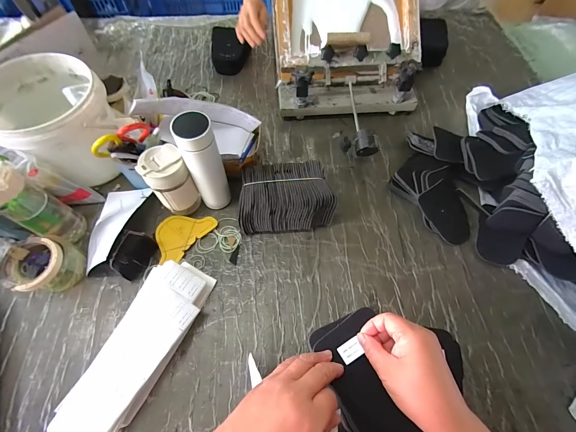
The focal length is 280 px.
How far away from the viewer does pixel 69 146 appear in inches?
20.07

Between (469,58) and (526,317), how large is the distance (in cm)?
75.0

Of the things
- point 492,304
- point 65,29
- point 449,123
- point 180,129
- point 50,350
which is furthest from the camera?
point 449,123

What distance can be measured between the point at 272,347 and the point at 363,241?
28.4 cm

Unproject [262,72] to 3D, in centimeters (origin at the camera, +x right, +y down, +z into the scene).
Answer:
(-7.5, -42.9, 82.3)

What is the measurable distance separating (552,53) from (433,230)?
0.865 metres

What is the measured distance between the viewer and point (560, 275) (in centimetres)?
57.8

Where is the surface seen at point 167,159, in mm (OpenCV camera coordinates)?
(-221, -104, 504)

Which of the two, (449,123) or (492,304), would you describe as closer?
(492,304)

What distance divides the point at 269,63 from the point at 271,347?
2.543 ft

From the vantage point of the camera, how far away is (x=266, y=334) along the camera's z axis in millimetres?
511

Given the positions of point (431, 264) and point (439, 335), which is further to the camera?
point (431, 264)

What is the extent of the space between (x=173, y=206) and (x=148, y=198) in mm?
76

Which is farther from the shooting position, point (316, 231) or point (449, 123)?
point (449, 123)

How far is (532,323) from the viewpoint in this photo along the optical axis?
1.708 ft

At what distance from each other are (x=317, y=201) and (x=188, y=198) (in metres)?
0.271

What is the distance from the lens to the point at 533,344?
505 mm

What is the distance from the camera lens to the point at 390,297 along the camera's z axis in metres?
0.544

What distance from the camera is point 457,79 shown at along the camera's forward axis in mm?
801

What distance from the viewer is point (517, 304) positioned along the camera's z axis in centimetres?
53.7

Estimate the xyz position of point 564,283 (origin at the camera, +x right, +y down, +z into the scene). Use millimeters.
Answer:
(549, 134, 549)

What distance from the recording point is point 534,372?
19.07 inches

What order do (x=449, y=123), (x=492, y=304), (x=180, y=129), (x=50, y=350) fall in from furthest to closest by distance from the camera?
(x=449, y=123) → (x=492, y=304) → (x=50, y=350) → (x=180, y=129)
